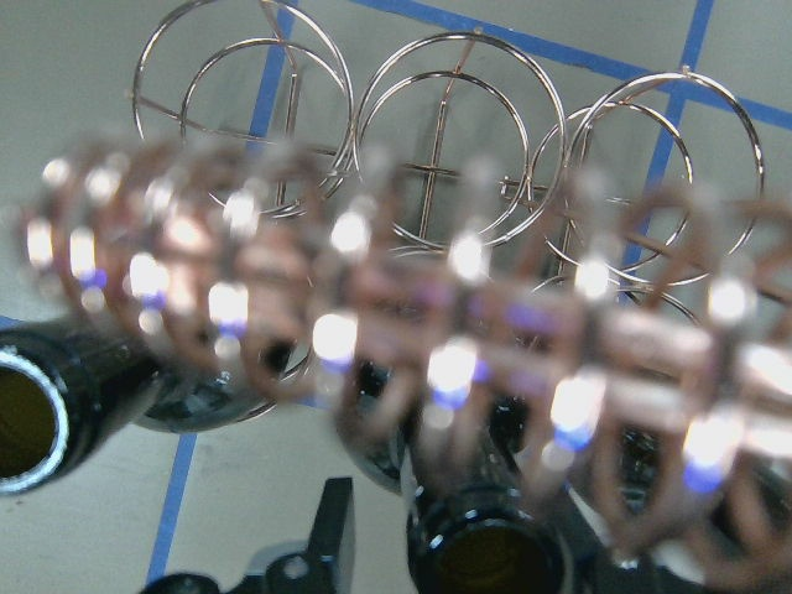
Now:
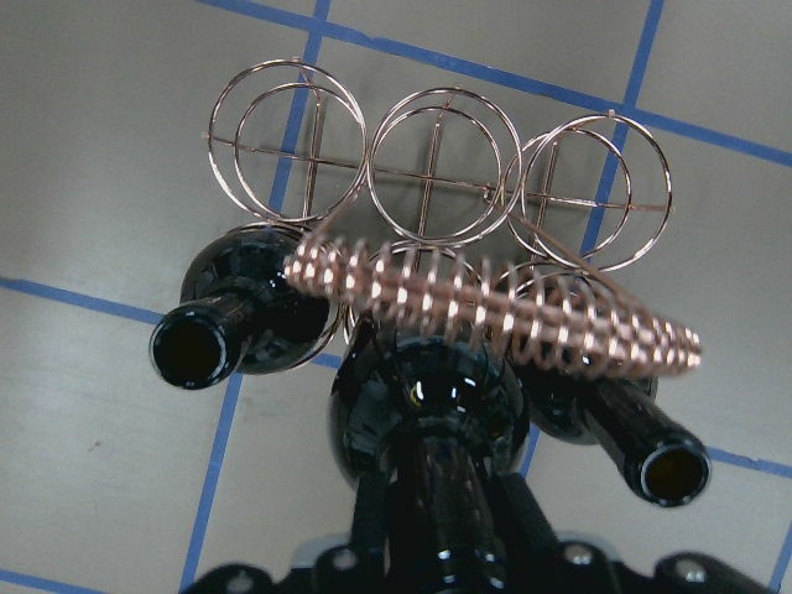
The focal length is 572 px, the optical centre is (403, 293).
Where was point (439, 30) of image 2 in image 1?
out of view
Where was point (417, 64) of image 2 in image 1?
[420, 26]
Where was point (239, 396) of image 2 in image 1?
[196, 444]
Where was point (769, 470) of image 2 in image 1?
out of view
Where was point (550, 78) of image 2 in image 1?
[586, 44]
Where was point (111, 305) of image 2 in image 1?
hidden
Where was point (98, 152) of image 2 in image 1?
[16, 136]
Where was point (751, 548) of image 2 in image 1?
out of view
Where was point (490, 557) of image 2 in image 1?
on the gripper
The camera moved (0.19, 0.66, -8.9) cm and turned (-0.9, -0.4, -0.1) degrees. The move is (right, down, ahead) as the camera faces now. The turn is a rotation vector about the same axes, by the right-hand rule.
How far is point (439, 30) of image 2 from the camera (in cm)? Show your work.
Same point in image 1: out of view, so can't triangulate
Depth ≈ 41.4 cm
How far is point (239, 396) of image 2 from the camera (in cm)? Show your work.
Same point in image 1: (196, 444)
Lens distortion: small
Without the rotation = (196, 444) rotated by (0.9, 0.4, 0.1) degrees = (201, 434)
Shift in x = 201 - 239 = -38 px
Pixels from centre = 201 - 403 = -202 px
Depth = (focal length × move right - pixels from centre × move ahead) / shift = (572 × 0.19 - (-202) × (-8.9)) / (-38) = (108.68 - 1797.8) / (-38) = -1689.12 / (-38) = 44.5 cm
